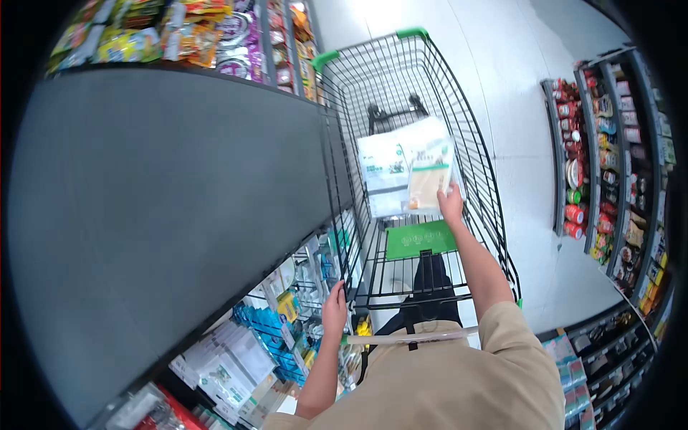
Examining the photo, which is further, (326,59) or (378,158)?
(378,158)

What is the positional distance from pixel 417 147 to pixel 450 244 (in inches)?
15.21

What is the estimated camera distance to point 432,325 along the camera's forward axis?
21.00 inches

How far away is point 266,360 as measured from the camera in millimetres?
608

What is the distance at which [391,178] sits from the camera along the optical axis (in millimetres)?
833

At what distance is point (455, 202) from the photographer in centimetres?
55.4

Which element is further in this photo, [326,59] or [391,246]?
[391,246]

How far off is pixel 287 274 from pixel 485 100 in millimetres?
1437

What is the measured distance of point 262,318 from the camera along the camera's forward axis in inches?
29.65

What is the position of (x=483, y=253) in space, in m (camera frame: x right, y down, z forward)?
(0.288, 0.069, 0.391)

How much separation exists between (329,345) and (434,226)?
1.703 feet

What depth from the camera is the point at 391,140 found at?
2.658ft

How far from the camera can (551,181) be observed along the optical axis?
100.0 cm

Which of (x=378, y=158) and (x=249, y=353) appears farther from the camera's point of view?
(x=378, y=158)

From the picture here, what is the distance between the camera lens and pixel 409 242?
2.319 feet

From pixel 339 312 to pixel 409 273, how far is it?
71.5 cm

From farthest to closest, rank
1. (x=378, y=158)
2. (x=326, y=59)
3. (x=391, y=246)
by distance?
(x=378, y=158), (x=391, y=246), (x=326, y=59)

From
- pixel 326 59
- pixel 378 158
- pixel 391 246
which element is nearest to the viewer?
pixel 326 59

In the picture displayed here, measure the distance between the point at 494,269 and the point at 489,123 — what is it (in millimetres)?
1133

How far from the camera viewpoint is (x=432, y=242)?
0.67 m

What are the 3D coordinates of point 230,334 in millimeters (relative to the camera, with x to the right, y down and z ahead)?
(-372, 369, 573)

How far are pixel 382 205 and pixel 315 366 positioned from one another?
62.8 centimetres

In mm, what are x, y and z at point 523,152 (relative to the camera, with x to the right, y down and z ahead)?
(1129, -435, 1001)
